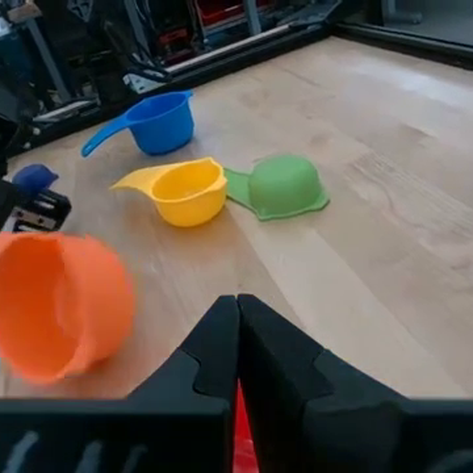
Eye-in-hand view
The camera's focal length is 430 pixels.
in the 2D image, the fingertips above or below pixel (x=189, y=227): below
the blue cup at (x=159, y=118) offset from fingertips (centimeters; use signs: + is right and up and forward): [-4.8, 1.5, 39.7]
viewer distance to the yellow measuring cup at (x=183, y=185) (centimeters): 37.5
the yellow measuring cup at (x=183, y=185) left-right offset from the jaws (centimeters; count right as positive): -1.9
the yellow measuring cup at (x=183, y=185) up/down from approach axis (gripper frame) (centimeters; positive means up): -3.2
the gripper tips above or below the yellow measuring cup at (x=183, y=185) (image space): below
